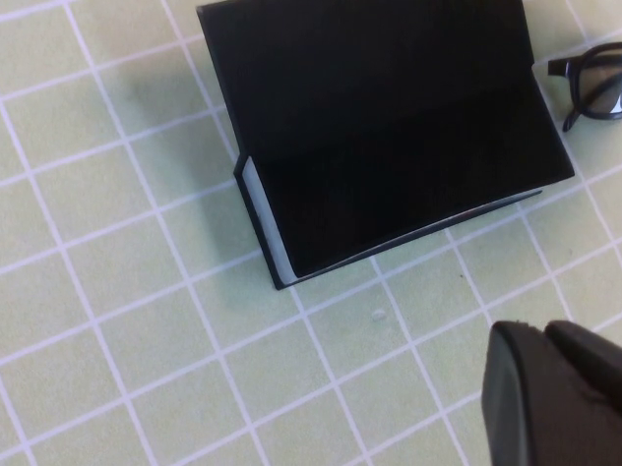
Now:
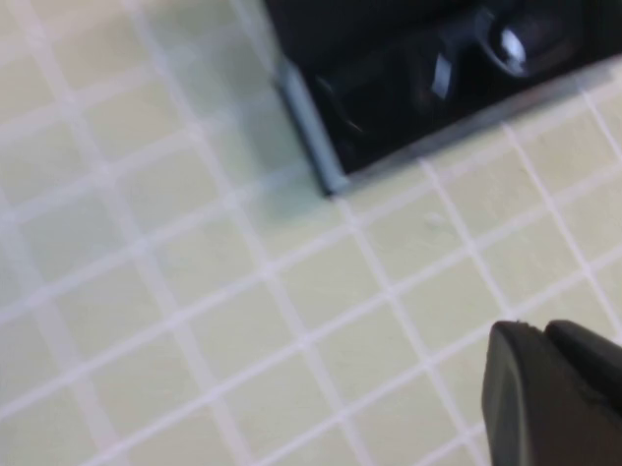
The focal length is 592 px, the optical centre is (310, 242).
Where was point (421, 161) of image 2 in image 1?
[369, 258]
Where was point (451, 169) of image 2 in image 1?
[396, 267]
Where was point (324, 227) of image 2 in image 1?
[274, 316]
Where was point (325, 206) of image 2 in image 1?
[276, 295]
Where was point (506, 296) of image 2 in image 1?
[440, 392]
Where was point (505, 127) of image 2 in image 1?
[447, 232]
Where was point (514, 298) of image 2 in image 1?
[448, 394]
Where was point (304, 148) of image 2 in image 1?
[261, 238]
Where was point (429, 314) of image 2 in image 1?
[369, 406]
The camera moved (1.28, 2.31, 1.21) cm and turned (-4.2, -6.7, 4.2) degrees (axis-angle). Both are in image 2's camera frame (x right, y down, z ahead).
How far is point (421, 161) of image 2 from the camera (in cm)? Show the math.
In image 1: (369, 258)
Lens distortion: small
Corrected for the turn = (369, 258) rotated by (4.2, 6.7, -4.2) degrees = (440, 207)
Disparity in y = 207 - 161 = 46 px
Pixels from centre = 207 - 242 = -35 px
Depth = (focal length * move down - pixels from centre * move ahead) / disparity = (592 * 2.31 - (-35) * 1.21) / 46 = (1367.52 - (-42.35)) / 46 = 1409.87 / 46 = 30.6 cm
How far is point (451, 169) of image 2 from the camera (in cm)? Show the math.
In image 1: (396, 267)
Lens distortion: small
Corrected for the turn = (396, 267) rotated by (4.2, 6.7, -4.2) degrees = (468, 215)
Disparity in y = 215 - 169 = 46 px
Pixels from centre = 215 - 242 = -27 px
Depth = (focal length * move down - pixels from centre * move ahead) / disparity = (592 * 2.31 - (-27) * 1.21) / 46 = (1367.52 - (-32.67)) / 46 = 1400.19 / 46 = 30.4 cm
